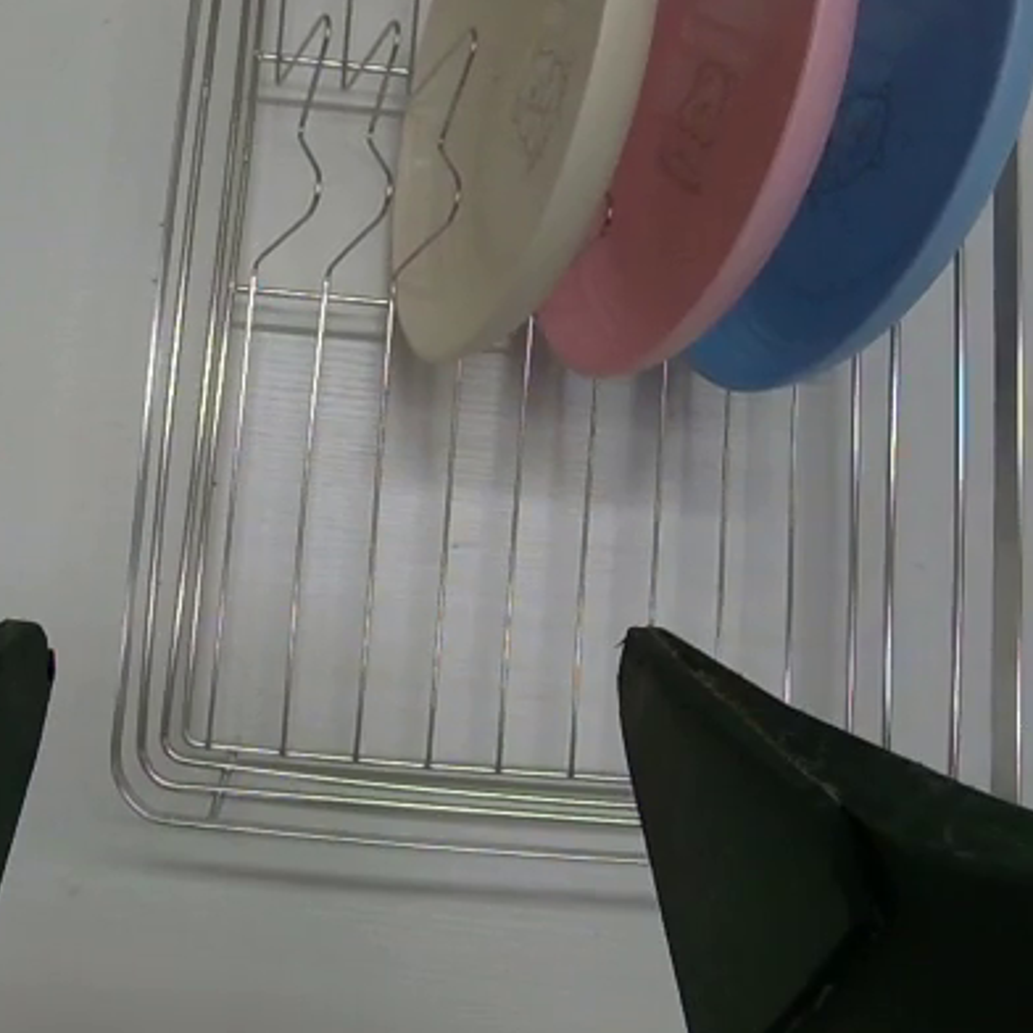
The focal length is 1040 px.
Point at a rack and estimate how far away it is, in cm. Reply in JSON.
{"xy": [399, 559], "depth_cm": 45.2}
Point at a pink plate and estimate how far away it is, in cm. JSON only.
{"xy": [757, 19], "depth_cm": 30.8}
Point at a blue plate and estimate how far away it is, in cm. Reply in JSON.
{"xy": [949, 32], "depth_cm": 31.4}
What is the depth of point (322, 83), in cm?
47.5
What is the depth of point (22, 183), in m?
0.464
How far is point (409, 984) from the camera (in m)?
0.433
